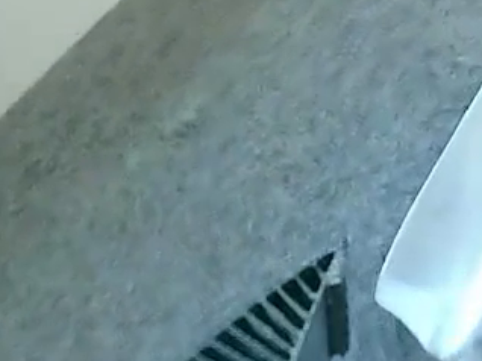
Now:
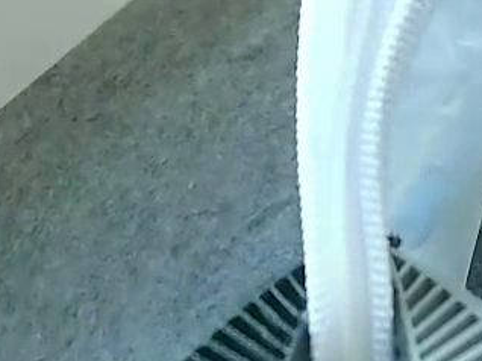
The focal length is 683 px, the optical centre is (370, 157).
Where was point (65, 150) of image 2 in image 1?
out of view
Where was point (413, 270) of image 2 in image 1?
on the gripper
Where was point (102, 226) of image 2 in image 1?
out of view
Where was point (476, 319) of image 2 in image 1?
on the gripper
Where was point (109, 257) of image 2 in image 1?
out of view
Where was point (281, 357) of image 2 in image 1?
on the gripper
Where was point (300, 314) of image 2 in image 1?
on the gripper
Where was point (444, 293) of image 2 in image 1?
on the gripper
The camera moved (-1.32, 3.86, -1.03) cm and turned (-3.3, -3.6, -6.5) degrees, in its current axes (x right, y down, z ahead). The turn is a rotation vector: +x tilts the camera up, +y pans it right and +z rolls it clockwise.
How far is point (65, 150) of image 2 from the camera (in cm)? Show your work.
In image 1: out of view, so can't triangulate
Depth ≈ 40.9 cm
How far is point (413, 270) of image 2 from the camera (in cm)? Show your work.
In image 1: it moves with the camera, so can't triangulate
Depth ≈ 11.6 cm
